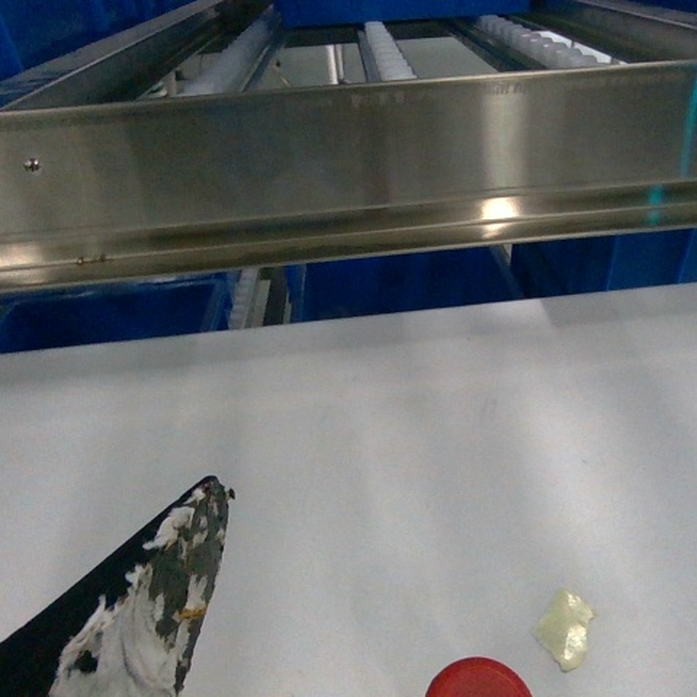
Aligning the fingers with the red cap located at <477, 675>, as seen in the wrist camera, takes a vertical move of 0.119m down.
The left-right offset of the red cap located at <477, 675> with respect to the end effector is 0.010m to the right.
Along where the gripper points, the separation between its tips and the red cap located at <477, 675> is 0.040m.
